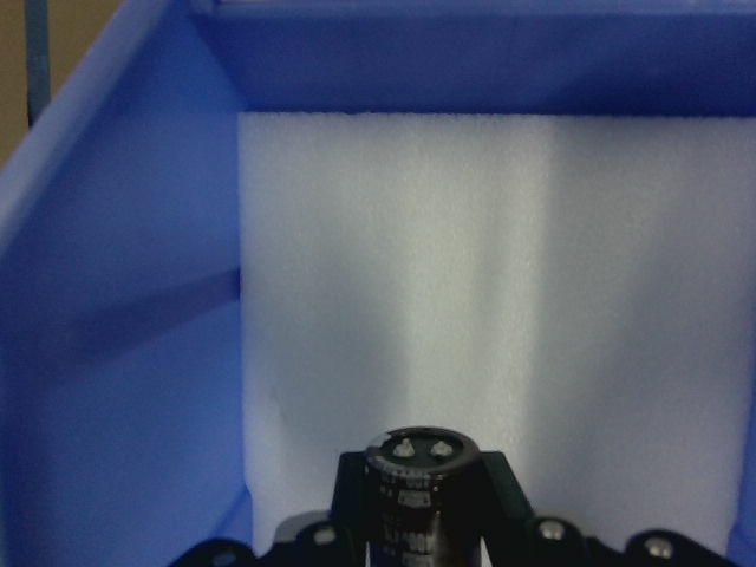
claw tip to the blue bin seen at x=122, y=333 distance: 9.2 cm
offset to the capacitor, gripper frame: left: 0.2 cm, up: 1.8 cm, back: 3.0 cm
